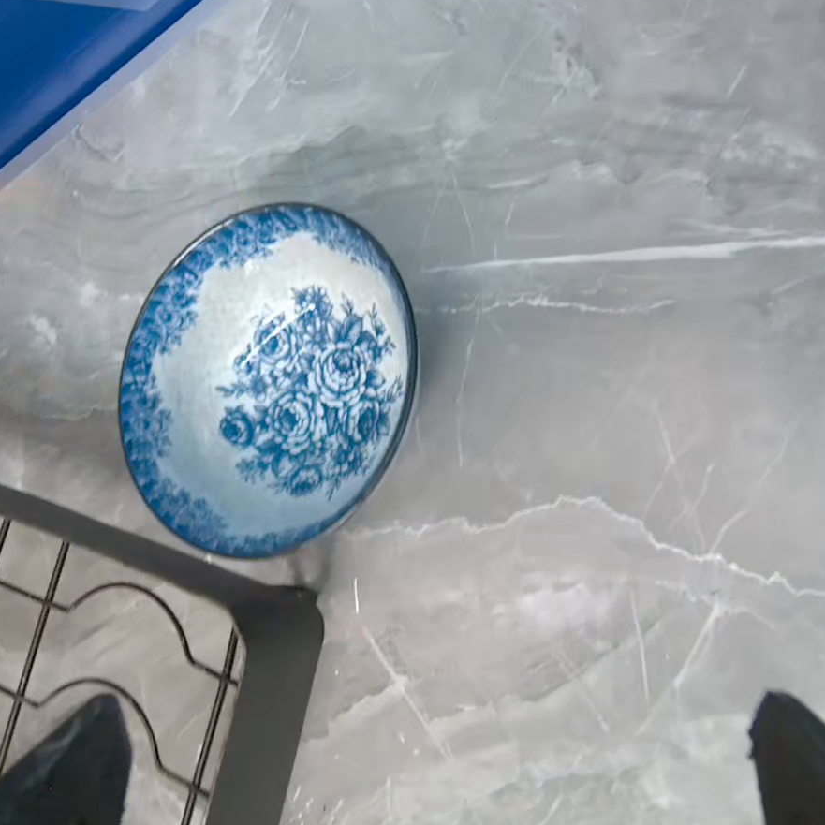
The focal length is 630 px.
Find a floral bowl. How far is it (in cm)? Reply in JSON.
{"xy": [271, 377], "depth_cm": 27.2}
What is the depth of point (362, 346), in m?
0.261
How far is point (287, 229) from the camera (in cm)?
24.1
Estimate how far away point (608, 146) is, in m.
0.260
